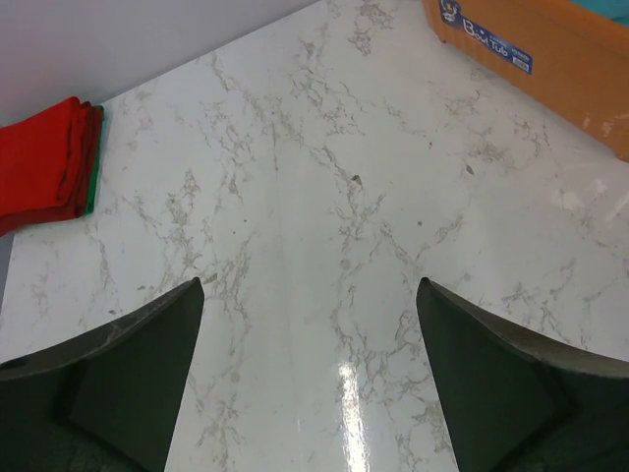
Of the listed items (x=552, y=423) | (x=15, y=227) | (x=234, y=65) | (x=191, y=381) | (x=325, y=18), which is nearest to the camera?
(x=552, y=423)

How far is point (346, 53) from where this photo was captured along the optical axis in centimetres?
53.8

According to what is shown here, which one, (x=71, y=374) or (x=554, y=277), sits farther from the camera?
(x=554, y=277)

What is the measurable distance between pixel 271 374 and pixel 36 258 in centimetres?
53.3

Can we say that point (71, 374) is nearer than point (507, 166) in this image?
Yes

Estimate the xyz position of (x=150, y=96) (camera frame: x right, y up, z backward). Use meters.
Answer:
(-0.293, 0.253, -0.691)

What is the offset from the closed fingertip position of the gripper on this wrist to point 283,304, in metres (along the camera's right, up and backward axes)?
(-0.034, -0.062, -0.321)

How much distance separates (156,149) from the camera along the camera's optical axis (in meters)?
0.644

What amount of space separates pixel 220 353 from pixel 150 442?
401 millimetres

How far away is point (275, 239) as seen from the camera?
500 millimetres

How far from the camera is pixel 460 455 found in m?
0.110

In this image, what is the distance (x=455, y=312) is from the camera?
11.1 centimetres

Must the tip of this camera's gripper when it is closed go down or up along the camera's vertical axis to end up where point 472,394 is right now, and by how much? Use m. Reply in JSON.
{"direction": "down", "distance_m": 0.021}

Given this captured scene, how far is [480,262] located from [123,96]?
2.272 feet

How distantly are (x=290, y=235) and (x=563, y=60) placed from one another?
1.077 ft

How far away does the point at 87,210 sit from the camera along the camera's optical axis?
26.24 inches

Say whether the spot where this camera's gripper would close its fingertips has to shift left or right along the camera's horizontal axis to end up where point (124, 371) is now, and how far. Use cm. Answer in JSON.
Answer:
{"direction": "left", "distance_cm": 4.2}

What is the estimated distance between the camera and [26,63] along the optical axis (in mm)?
649

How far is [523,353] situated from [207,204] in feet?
1.734

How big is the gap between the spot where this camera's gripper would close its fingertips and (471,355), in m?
0.066

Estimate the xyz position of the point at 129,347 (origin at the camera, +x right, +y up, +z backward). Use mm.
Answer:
(-44, -27, -92)

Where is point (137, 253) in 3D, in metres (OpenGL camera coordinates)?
(-0.273, -0.025, -0.596)

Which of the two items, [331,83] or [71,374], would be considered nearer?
[71,374]

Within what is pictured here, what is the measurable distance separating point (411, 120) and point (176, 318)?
0.418m

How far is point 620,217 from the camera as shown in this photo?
1.163ft

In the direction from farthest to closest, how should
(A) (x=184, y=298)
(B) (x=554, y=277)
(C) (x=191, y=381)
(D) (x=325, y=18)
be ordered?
1. (D) (x=325, y=18)
2. (C) (x=191, y=381)
3. (B) (x=554, y=277)
4. (A) (x=184, y=298)

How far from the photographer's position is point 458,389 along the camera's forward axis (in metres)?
0.110
